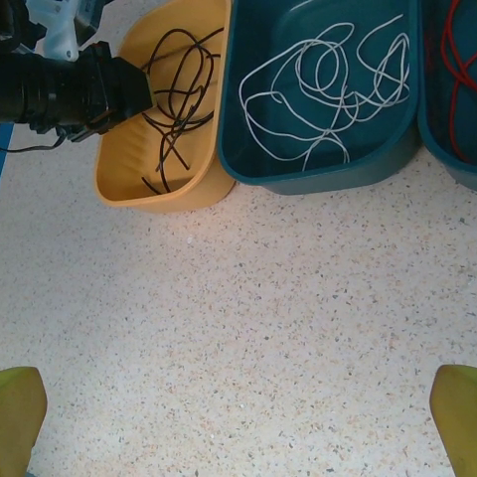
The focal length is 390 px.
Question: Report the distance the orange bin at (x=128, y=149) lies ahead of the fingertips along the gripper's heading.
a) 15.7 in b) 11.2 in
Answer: a

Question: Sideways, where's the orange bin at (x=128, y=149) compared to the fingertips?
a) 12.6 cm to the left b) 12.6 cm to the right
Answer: a

